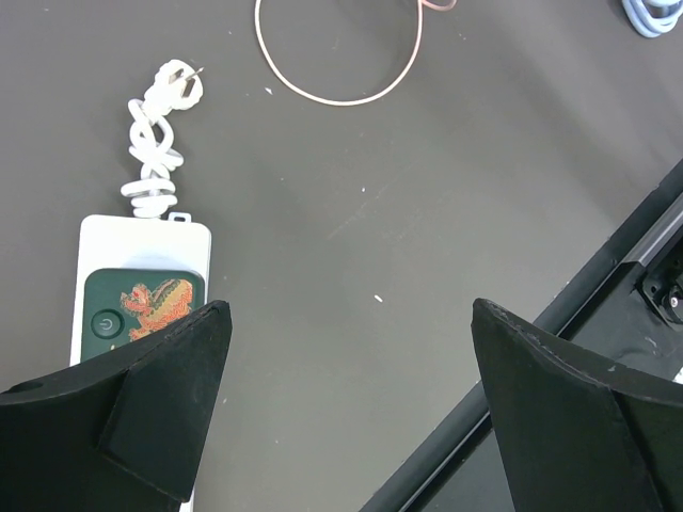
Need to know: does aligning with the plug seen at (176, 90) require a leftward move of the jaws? yep
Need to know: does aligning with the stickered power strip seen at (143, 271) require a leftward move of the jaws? yep
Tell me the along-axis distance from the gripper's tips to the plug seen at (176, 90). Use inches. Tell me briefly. About 7.4 inches, forward only.
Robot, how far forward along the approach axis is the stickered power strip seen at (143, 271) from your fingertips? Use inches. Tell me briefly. The stickered power strip seen at (143, 271): 2.1 inches.
